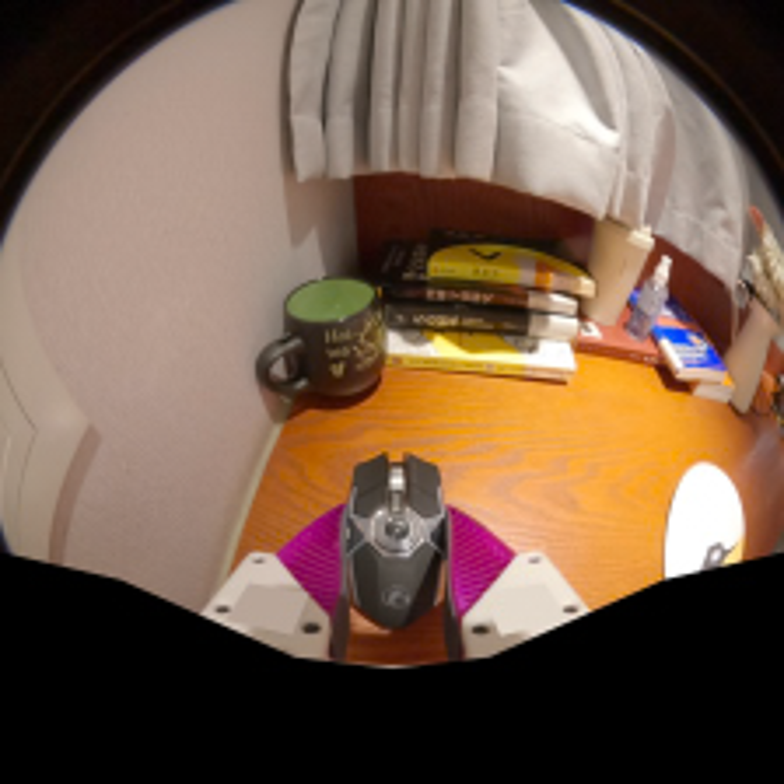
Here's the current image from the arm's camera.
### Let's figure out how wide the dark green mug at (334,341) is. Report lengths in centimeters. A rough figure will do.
roughly 9 centimeters

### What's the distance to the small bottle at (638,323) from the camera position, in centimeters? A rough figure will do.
roughly 32 centimeters

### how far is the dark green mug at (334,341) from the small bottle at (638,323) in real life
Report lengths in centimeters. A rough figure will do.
roughly 41 centimeters

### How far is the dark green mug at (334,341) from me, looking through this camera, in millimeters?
roughly 236 millimeters

